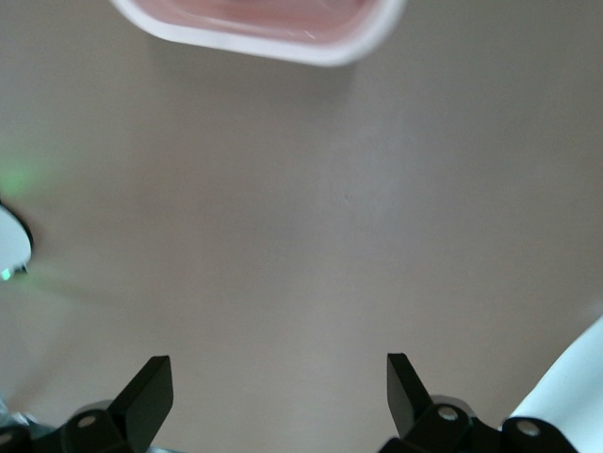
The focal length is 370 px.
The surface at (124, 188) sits five hundred forty-nine millimetres from the camera.
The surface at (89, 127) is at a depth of five hundred two millimetres.
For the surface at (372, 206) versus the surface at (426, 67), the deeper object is the surface at (372, 206).
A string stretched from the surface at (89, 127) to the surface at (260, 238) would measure two hundred eighty-five millimetres.
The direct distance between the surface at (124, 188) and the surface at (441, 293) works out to five hundred eighteen millimetres.
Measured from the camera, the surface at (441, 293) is five hundred eighty millimetres away.
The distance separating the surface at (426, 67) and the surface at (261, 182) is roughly two hundred fifty-three millimetres.
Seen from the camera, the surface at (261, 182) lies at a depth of five hundred fifteen millimetres.
